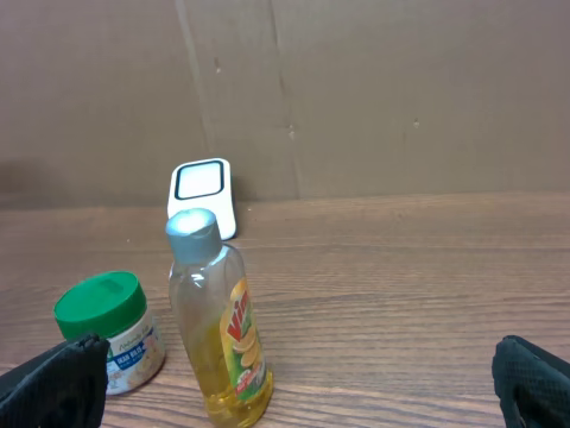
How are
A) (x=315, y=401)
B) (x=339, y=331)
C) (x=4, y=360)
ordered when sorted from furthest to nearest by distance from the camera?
1. (x=4, y=360)
2. (x=339, y=331)
3. (x=315, y=401)

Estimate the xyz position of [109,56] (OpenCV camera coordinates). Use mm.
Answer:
(-284, -256, 642)

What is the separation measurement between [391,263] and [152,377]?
0.902 ft

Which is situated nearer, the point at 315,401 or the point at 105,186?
the point at 315,401

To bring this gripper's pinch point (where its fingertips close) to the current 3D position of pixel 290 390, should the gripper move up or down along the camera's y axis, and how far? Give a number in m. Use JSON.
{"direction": "down", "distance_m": 0.107}

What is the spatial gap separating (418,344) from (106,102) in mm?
632

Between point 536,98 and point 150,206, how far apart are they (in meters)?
0.661

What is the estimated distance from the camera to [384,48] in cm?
52.5

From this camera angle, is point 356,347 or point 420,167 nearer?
point 356,347

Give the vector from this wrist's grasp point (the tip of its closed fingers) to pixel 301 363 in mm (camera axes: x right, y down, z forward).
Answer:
(8, 94, 238)

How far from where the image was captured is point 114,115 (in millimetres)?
691

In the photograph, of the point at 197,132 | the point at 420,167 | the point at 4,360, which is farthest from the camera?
the point at 197,132

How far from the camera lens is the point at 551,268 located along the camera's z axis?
0.388 metres

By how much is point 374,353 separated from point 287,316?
0.098 metres

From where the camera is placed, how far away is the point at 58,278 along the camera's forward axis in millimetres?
536

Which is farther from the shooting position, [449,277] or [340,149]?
[340,149]

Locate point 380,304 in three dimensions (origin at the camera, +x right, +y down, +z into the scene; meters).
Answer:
(0.096, 0.091, 0.382)

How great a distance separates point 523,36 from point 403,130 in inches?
7.52

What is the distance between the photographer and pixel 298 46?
55.5 centimetres

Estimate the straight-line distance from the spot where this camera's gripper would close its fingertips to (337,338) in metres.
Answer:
0.272

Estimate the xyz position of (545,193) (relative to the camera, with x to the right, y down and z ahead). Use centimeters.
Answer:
(38.6, -3.1, 54.2)

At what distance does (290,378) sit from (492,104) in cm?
45.3

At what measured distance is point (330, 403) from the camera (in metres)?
0.291

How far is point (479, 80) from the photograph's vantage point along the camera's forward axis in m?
0.510

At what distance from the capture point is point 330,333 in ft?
1.179

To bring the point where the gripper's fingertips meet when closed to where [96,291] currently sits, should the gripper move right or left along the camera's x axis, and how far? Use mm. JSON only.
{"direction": "left", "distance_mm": 163}

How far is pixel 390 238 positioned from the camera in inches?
19.56
